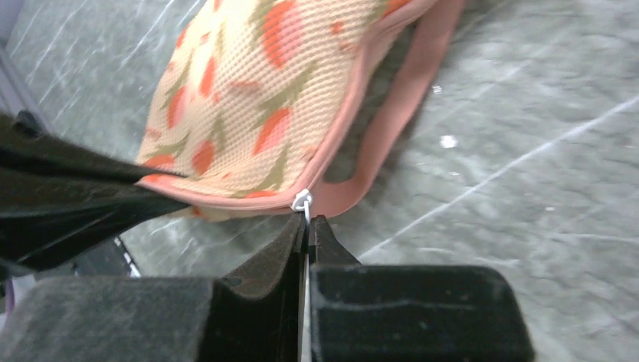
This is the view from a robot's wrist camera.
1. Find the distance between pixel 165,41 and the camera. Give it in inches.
12.0 in
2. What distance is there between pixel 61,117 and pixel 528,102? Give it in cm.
46.5 cm
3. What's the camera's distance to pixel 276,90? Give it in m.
0.163 m
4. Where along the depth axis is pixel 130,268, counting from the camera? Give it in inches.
11.5 in
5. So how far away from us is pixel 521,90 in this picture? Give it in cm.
15.9 cm
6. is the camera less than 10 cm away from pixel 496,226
no
